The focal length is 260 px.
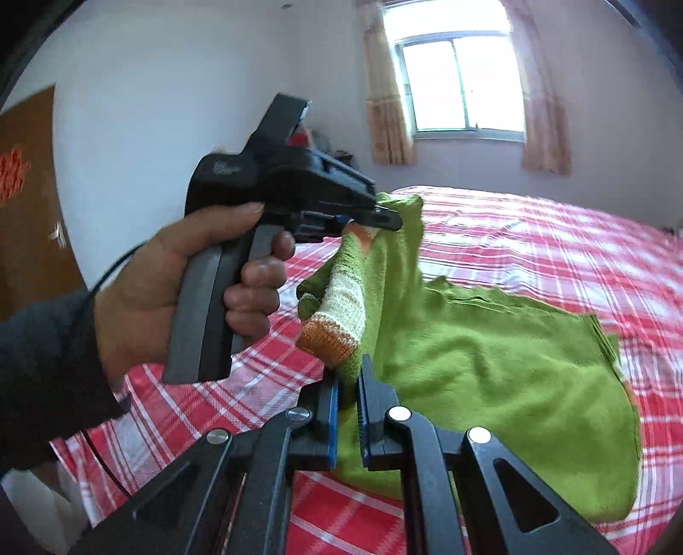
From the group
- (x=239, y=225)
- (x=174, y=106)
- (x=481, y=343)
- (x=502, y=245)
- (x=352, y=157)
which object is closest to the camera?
(x=239, y=225)

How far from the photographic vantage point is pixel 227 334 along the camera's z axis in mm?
137

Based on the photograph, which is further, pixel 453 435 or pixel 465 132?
pixel 465 132

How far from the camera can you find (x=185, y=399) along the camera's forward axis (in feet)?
0.758

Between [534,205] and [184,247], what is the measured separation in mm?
1073

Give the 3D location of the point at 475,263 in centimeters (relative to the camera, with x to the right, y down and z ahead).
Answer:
(23.0, -5.1, 41.0)

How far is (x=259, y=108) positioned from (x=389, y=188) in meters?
1.388

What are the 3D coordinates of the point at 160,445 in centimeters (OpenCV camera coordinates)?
(-18.2, 15.2, 17.9)

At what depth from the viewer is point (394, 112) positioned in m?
1.662

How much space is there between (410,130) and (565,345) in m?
2.056

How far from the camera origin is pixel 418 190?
110.4 centimetres

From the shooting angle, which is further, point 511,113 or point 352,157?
point 352,157

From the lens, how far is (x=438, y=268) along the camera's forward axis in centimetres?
41.2

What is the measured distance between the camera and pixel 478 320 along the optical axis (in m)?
0.275

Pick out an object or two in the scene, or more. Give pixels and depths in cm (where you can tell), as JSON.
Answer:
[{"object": "brown door", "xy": [25, 213]}, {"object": "small green knit garment", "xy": [490, 366], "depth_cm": 20.3}, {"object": "red plaid bed", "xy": [555, 238], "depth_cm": 47.0}]

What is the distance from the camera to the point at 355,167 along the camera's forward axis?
7.152 ft

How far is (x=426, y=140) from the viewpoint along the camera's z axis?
1734 mm

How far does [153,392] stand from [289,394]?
190 millimetres
